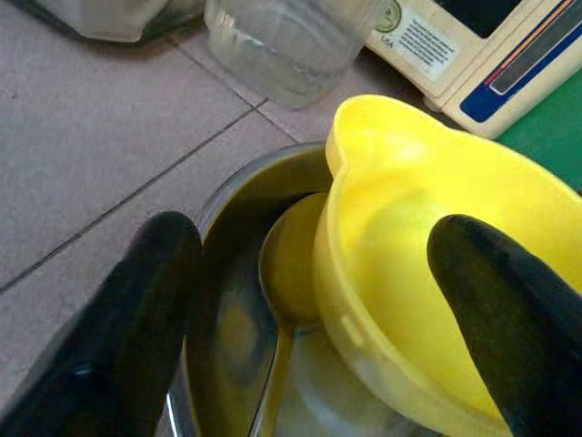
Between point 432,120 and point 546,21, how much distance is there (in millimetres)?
90

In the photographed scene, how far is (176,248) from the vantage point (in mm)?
81

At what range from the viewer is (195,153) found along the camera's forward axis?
17.2cm

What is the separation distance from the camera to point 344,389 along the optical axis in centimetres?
12.6

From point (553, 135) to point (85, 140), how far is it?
0.786ft

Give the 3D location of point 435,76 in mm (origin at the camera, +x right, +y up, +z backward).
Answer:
(86, 85, -220)

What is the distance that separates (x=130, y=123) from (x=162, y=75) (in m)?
0.038

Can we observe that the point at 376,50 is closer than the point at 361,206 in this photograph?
No

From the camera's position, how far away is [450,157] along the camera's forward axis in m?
0.153

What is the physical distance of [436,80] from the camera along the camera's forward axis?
221 millimetres

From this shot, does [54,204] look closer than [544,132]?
Yes

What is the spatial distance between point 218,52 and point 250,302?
0.466 ft

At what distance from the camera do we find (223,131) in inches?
7.33

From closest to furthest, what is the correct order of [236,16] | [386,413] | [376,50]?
1. [386,413]
2. [236,16]
3. [376,50]

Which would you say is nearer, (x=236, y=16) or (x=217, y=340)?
(x=217, y=340)

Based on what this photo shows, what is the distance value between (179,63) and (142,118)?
0.048m

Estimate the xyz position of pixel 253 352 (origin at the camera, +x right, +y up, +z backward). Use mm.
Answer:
(-14, -46, -126)

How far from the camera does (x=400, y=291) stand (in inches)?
5.46

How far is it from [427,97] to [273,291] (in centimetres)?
16.9

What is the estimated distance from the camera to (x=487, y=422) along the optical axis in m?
0.079

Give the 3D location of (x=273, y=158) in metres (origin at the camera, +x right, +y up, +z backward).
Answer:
(-0.009, 0.026, -0.164)

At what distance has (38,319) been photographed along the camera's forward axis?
117 mm

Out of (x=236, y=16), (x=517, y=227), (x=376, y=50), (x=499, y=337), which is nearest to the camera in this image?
(x=499, y=337)
